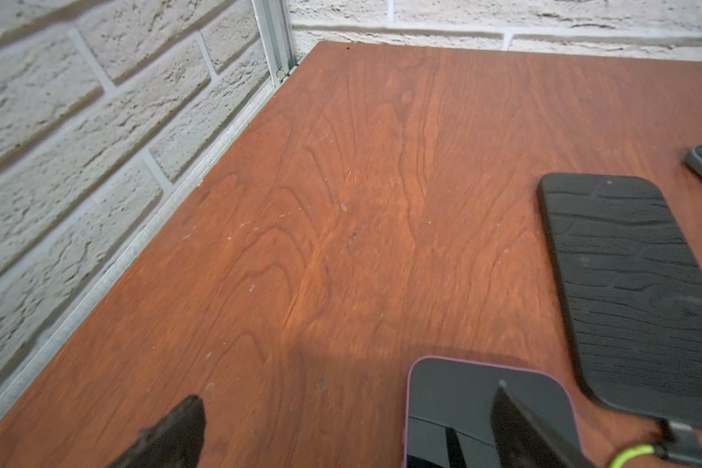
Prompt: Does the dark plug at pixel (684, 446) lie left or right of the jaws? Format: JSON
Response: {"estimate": "right"}

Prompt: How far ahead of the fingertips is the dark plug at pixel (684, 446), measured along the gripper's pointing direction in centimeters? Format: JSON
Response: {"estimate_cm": 0.6}

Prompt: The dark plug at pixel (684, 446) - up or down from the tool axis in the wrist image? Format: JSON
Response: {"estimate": "down"}

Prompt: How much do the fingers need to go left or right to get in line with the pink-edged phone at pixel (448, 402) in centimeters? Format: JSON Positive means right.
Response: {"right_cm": 4.6}

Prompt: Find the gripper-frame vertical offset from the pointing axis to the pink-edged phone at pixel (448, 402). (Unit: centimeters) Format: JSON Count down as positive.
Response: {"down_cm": 3.8}

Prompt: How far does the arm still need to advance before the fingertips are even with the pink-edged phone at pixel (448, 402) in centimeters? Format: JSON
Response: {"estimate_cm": 2.6}

